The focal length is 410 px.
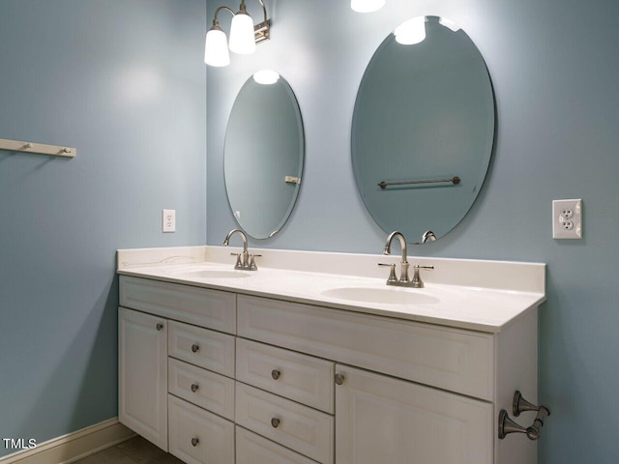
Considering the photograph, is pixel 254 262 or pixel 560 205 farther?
pixel 254 262

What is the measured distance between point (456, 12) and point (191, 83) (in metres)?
1.40

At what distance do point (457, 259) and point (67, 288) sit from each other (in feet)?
5.22

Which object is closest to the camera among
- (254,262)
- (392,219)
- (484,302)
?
(484,302)

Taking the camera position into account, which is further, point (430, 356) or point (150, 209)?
point (150, 209)

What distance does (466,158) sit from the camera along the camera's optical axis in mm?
1369

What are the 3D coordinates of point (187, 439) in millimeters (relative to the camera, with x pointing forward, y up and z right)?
(1541, -786, -464)

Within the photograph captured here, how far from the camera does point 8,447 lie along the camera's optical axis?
157 cm

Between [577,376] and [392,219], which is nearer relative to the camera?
[577,376]

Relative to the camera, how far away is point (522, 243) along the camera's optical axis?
1271 millimetres

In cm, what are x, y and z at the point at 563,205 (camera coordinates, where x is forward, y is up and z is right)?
(120, 8, 75)

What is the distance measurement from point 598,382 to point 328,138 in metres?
1.27

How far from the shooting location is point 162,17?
6.79 ft

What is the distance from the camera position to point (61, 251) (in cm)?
171

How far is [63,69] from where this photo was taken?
5.62ft

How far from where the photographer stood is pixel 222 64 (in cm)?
192

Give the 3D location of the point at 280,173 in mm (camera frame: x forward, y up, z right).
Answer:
(1928, 277, -140)

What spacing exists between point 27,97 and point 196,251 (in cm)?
102

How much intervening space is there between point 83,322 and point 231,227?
0.80 m

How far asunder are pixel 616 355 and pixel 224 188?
69.7 inches

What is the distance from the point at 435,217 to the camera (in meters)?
1.44

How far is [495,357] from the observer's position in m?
0.85

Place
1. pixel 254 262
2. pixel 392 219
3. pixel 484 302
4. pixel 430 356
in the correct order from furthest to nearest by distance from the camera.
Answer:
pixel 254 262
pixel 392 219
pixel 484 302
pixel 430 356
